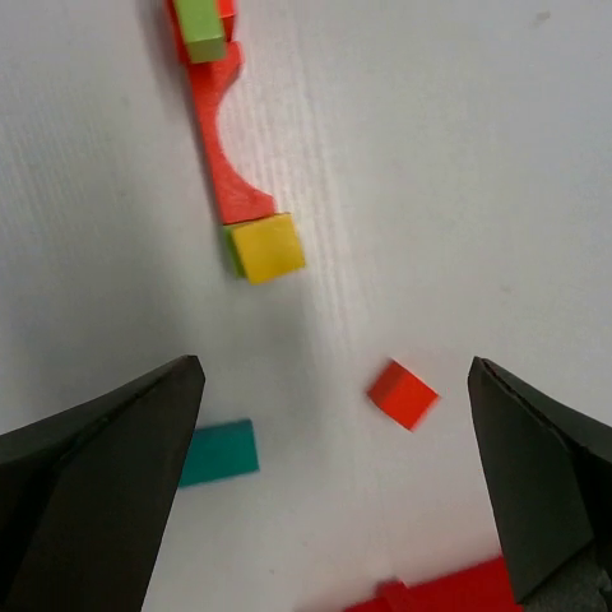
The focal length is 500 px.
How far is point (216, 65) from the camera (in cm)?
20.9
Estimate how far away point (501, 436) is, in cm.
12.0
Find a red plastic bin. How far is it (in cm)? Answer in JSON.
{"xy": [457, 592], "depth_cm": 30.4}
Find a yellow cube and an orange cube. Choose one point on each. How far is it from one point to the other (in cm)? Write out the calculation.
Yellow cube: at (268, 245), depth ≈ 20.4 cm
Orange cube: at (404, 393), depth ≈ 26.3 cm
Offset across the image ≈ 9.3 cm
Depth offset = 26.3 - 20.4 = 5.9 cm
Total distance = √(offset across the image² + depth offset²) = √(9.3² + 5.9²) = 11.0 cm
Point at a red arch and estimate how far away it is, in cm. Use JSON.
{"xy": [235, 202], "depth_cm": 22.2}
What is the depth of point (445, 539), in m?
0.32
